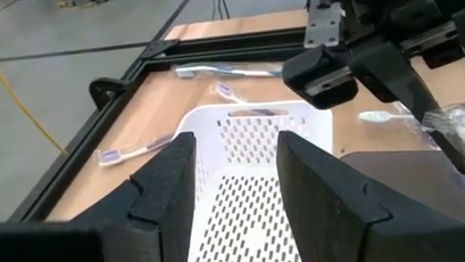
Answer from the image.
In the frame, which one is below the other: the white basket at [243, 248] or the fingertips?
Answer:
The white basket at [243, 248] appears below the fingertips in the frame.
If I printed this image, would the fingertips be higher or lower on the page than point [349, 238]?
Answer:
In the image, the fingertips appear higher than point [349, 238].
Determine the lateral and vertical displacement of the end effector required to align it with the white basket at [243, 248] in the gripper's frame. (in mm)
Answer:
It's 29 mm right and 197 mm down.
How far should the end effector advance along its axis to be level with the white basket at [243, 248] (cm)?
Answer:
Around 15.9 cm to go.
